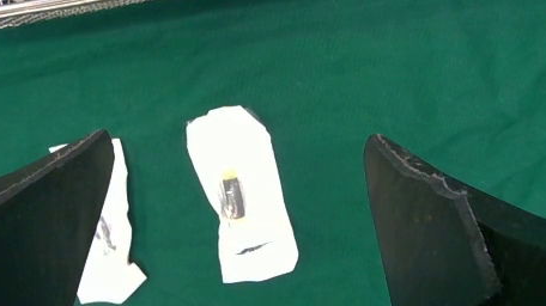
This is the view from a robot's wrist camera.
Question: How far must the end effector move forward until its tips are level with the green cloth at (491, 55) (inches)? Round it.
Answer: The forward offset of the green cloth at (491, 55) from the gripper's fingertips along the gripper's axis is 5in.

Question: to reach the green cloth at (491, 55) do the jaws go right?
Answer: Yes

